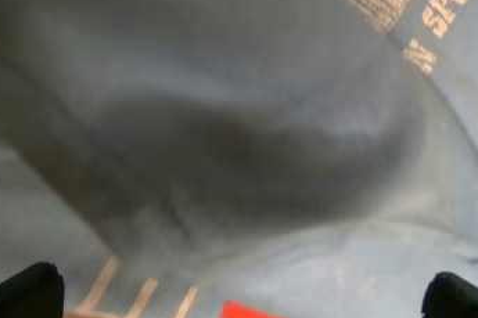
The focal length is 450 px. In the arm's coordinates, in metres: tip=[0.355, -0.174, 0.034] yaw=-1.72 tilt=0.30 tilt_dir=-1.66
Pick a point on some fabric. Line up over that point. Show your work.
Fabric: at (265, 96)
Going straight down, the gripper lands at: (200, 186)
Offset right in the picture ≈ 0.018 m
Offset up in the picture ≈ 0.026 m
Picture right, in the arm's axes = (cos(yaw), sin(yaw)) = (cos(-1.72), sin(-1.72)) = (-0.149, -0.989)
Picture up, in the arm's axes = (-sin(yaw), cos(yaw)) = (0.989, -0.149)
Move = offset right × picture right + offset up × picture up = 0.018 × (-0.149, -0.989) + 0.026 × (0.989, -0.149) = (0.023, -0.022) m
New position = tip + move = (0.355, -0.174) + (0.023, -0.022) = (0.378, -0.196) m
Length of the move = √(0.023² + (-0.022)²) = 0.032 m
Lined up before the move (within 0.02 m)? 0.032 ≥ 0.02, so no
